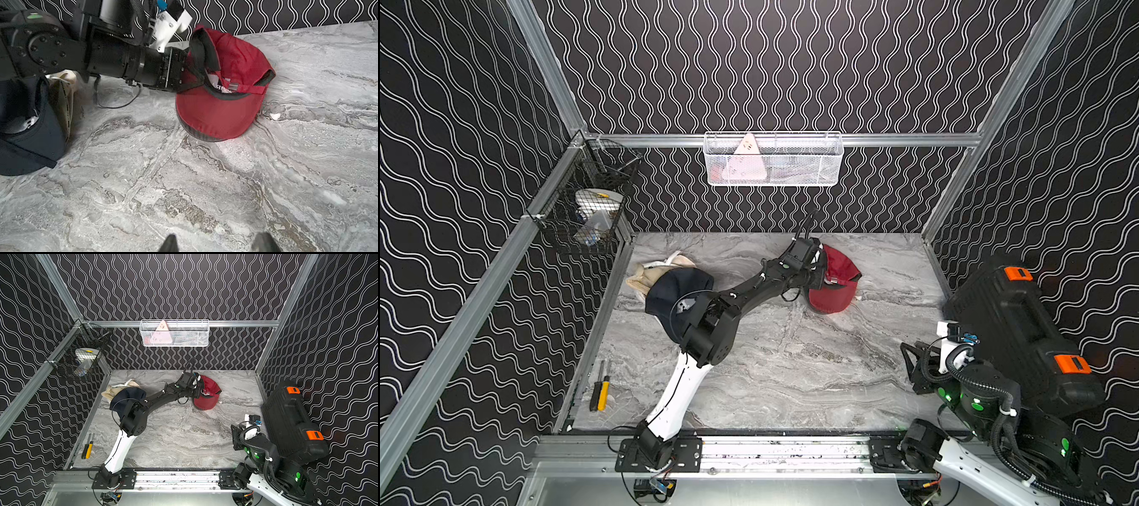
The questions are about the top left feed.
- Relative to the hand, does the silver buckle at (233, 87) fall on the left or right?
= right
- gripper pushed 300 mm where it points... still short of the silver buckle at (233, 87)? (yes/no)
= yes
